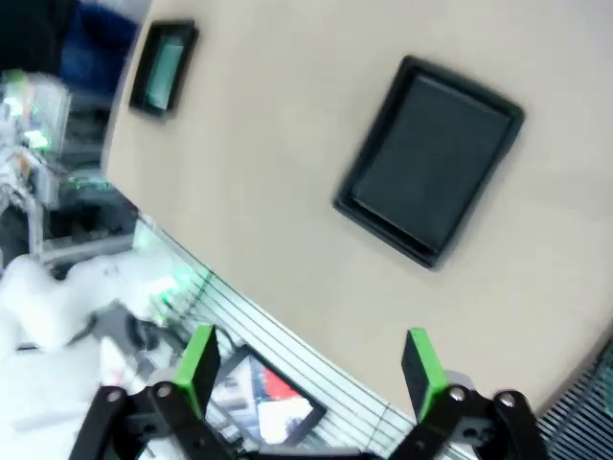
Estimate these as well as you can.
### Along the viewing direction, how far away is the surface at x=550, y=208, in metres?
0.287 m.

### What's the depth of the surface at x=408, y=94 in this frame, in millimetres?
344 mm.

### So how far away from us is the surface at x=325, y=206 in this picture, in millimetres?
422 mm.

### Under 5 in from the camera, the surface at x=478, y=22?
Nope.

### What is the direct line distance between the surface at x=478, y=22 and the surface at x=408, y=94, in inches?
4.8 in.

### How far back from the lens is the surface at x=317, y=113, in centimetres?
40.7 cm.

